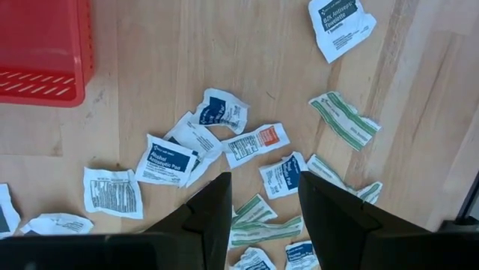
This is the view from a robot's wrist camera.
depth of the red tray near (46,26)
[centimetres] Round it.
18 cm.
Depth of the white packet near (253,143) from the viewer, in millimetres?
234 mm.
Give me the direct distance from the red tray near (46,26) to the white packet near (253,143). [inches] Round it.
7 in.
